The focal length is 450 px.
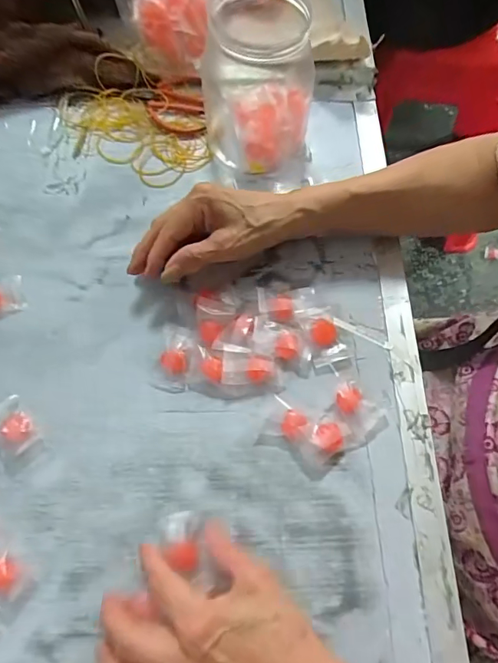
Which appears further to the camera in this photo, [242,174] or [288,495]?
[242,174]

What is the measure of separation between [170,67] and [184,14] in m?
0.06

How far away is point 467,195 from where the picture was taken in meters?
0.37

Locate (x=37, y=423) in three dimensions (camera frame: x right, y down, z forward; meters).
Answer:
(-0.178, 0.079, 0.382)

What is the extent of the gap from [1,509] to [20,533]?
0.086 feet

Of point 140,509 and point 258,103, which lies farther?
point 258,103

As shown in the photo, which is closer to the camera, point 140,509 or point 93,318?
point 140,509

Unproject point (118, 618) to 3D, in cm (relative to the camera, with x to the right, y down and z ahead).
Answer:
(-8.6, 19.0, 29.4)

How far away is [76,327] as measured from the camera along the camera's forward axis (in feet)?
1.35

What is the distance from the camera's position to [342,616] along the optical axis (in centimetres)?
30.9

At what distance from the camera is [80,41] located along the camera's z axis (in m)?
0.48

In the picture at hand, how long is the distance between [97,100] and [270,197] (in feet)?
0.84

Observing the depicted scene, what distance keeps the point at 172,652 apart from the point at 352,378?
0.747ft

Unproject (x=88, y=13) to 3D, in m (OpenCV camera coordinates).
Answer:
(-0.183, -0.364, 0.531)

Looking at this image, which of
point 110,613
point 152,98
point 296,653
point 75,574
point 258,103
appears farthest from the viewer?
point 152,98

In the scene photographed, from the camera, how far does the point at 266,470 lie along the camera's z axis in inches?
13.97

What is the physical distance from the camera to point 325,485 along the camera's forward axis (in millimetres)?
346

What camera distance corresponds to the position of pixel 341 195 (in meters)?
0.38

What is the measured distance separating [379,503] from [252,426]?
11.5 centimetres

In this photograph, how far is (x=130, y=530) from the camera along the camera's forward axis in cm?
34.5

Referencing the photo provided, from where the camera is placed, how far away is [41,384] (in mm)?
396

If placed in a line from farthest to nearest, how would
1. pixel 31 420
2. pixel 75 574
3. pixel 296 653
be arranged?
pixel 31 420, pixel 75 574, pixel 296 653
